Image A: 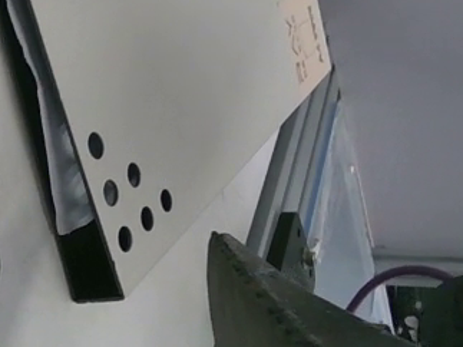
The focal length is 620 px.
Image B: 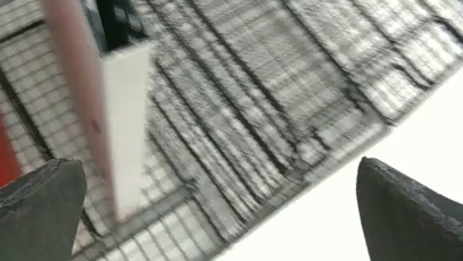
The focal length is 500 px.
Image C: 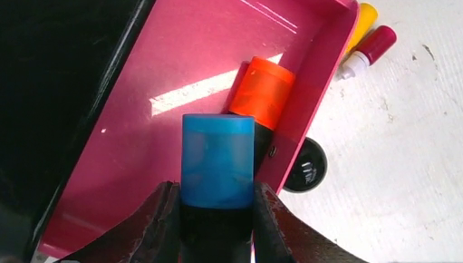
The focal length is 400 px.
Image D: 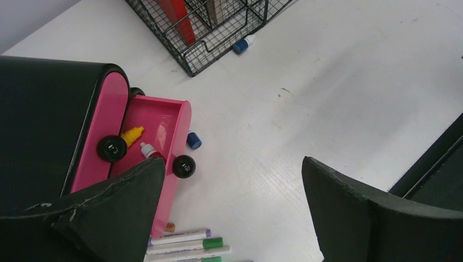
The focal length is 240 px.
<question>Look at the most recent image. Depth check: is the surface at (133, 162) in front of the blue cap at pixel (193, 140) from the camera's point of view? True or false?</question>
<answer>True</answer>
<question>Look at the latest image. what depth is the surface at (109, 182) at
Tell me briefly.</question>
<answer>Close to 99 mm.</answer>
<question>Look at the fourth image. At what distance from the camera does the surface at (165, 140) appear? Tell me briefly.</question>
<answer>Its depth is about 331 mm.</answer>
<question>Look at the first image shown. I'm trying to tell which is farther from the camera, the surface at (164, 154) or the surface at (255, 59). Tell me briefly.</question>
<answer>I think the surface at (255, 59).</answer>
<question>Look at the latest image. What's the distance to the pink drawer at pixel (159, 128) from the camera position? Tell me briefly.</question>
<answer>Close to 338 mm.</answer>
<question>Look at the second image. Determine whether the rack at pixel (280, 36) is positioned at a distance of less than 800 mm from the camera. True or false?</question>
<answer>True</answer>
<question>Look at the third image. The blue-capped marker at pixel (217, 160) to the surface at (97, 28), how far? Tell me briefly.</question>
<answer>Roughly 73 mm in a straight line.</answer>
